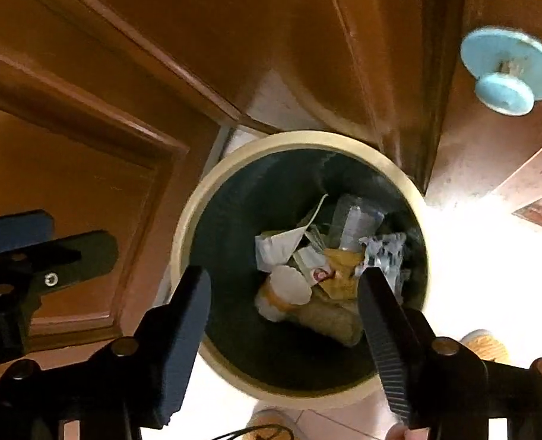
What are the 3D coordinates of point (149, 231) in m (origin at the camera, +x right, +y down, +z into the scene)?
(-0.180, 0.019, 0.534)

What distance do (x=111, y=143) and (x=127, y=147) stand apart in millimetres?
29

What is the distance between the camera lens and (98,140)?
38.8 cm

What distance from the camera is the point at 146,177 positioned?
0.491 metres

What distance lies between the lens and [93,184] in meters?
0.414

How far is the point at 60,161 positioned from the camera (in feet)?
1.161

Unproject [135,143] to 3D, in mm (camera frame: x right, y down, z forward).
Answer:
(-172, -94, 440)

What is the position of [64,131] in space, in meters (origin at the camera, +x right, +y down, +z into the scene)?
(-0.220, -0.089, 0.341)

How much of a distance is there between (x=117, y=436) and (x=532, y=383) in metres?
0.083

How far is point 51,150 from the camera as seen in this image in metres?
0.338

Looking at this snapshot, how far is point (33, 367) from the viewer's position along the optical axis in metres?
0.068

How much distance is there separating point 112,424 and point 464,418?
63 millimetres

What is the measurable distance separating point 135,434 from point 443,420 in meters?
0.055

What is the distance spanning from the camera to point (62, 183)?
1.212 ft

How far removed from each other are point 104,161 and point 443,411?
1.437 feet

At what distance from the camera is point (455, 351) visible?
72 mm

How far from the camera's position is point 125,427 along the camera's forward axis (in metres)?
0.055
